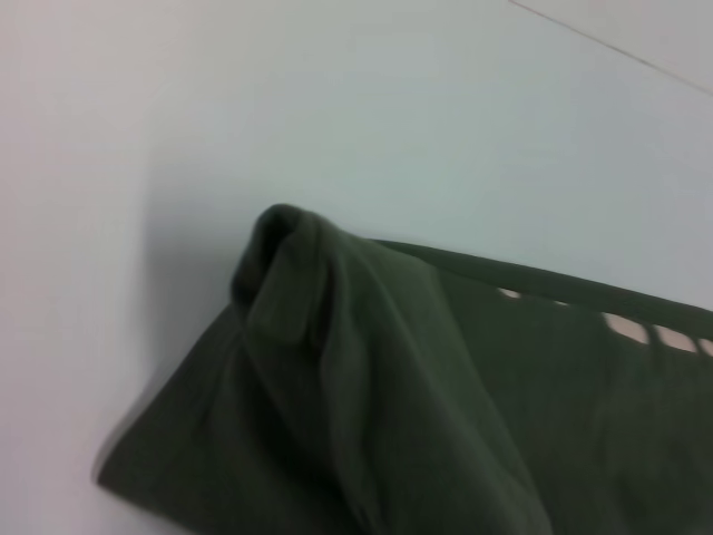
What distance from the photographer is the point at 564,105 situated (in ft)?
1.39

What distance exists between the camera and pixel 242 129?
0.29 meters

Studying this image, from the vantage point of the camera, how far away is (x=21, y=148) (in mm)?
234

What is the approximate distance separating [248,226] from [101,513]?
117 mm

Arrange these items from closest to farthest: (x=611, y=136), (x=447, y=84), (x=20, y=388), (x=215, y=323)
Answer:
1. (x=20, y=388)
2. (x=215, y=323)
3. (x=447, y=84)
4. (x=611, y=136)

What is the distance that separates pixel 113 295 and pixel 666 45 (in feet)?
1.54

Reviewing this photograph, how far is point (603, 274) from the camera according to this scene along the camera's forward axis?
1.290 ft

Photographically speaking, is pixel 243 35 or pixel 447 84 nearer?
pixel 243 35

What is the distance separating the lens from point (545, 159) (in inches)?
15.59

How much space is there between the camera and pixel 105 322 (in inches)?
9.12

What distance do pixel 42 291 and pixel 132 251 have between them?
0.109 ft

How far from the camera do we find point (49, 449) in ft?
0.69

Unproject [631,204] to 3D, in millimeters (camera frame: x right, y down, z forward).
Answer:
(177, -42, 431)

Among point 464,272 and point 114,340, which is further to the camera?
point 464,272

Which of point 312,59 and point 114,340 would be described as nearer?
point 114,340

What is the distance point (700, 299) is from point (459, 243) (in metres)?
0.20

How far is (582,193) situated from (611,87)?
102 mm

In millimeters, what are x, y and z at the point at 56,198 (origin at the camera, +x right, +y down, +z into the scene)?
(-101, -25, 235)

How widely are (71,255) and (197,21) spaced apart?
0.395 feet

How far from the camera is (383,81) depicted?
34.2 cm

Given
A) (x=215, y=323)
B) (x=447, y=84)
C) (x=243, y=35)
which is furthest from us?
(x=447, y=84)

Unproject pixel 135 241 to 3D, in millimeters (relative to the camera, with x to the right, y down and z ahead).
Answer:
(-77, -11, 246)

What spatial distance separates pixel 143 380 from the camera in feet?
0.76
